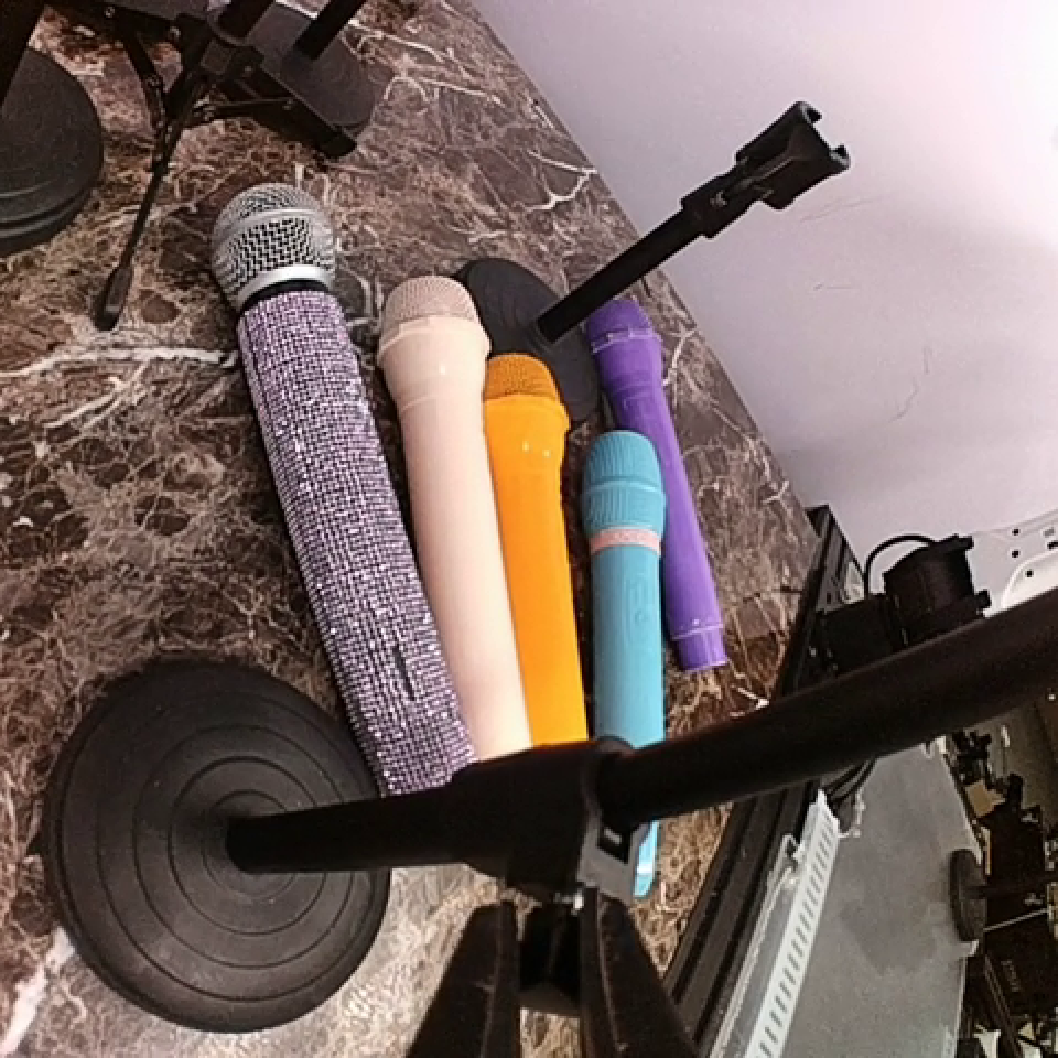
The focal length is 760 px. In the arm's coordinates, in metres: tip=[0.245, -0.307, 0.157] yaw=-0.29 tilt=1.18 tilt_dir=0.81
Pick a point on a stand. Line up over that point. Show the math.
Stand: at (787, 159)
Going straight down, the gripper lands at: (541, 932)
Gap right in the picture ~ 0.130 m
Gap up in the picture ~ 0.309 m
Picture right, in the arm's axes = (cos(yaw), sin(yaw)) = (cos(-0.29), sin(-0.29)) = (0.958, -0.286)
Picture up, in the arm's axes = (-sin(yaw), cos(yaw)) = (0.286, 0.958)
Move = gap right * picture right + gap up * picture up = 0.130 * (0.958, -0.286) + 0.309 * (0.286, 0.958) = (0.213, 0.259) m
New position = tip + move = (0.245, -0.307) + (0.213, 0.259) = (0.458, -0.048) m
Distance to move = sqrt(0.213**2 + 0.259**2) = 0.335 m
Already lined up (within 0.02 m)? 0.335 >= 0.02, so no
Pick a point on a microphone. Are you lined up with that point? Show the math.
Microphone: at (274, 243)
Going straight down, the gripper lands at: (541, 932)
Gap right in the picture ~ -0.029 m
Gap up in the picture ~ 0.218 m
Picture right, in the arm's axes = (cos(yaw), sin(yaw)) = (cos(-0.29), sin(-0.29)) = (0.958, -0.286)
Picture up, in the arm's axes = (-sin(yaw), cos(yaw)) = (0.286, 0.958)
Move = gap right * picture right + gap up * picture up = -0.029 * (0.958, -0.286) + 0.218 * (0.286, 0.958) = (0.035, 0.217) m
New position = tip + move = (0.245, -0.307) + (0.035, 0.217) = (0.280, -0.090) m
Distance to move = sqrt(0.035**2 + 0.217**2) = 0.220 m
Lined up (within 0.02 m)? 0.220 >= 0.02, so no
